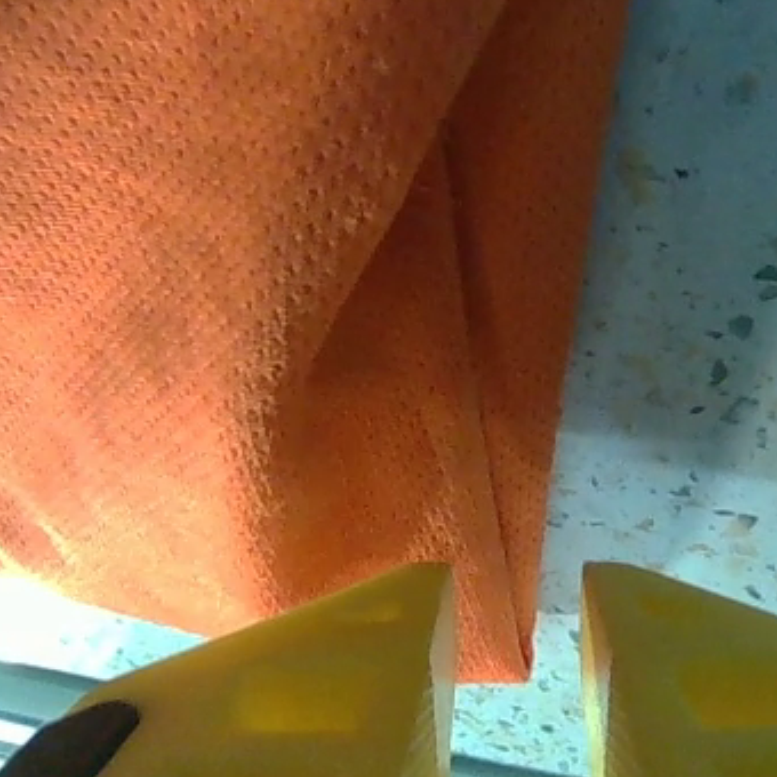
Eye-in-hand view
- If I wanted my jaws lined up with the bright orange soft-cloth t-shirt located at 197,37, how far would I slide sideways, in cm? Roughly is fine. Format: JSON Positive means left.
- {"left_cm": 3}
